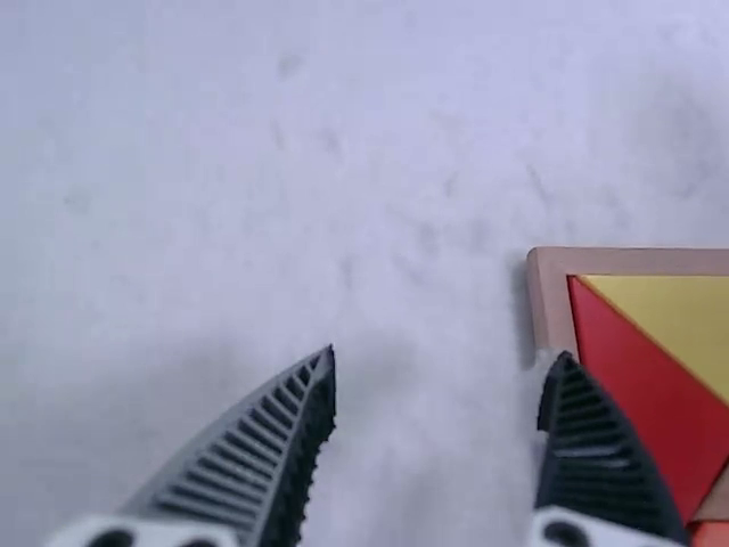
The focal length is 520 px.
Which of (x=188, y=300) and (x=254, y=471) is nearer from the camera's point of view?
(x=254, y=471)

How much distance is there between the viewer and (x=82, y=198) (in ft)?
0.507

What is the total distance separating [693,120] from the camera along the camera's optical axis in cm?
18.3

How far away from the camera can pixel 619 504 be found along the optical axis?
0.087 meters

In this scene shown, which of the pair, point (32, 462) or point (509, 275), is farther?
point (509, 275)

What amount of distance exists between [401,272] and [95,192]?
0.095 meters

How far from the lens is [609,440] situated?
0.325 feet

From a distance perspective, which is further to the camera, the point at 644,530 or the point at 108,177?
the point at 108,177

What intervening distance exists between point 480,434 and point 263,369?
0.208 feet

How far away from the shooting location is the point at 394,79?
17.7cm

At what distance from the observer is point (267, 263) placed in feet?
0.505

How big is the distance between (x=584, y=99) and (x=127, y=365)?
0.559 feet

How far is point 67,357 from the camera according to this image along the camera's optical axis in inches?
5.57

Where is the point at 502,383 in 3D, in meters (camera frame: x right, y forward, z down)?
(0.044, 0.151, 0.034)

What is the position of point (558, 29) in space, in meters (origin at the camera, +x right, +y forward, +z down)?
(0.075, 0.189, -0.086)

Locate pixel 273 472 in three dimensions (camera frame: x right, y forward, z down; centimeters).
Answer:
(-1.4, 9.1, 3.6)

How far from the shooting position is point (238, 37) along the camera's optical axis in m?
0.176

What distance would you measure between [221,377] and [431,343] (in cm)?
6.0

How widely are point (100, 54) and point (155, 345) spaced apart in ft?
0.323

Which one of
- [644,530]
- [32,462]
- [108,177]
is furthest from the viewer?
[108,177]

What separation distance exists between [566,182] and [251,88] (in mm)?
108

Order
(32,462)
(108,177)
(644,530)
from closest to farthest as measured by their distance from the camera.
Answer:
(644,530) < (32,462) < (108,177)

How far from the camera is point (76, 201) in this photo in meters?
0.154
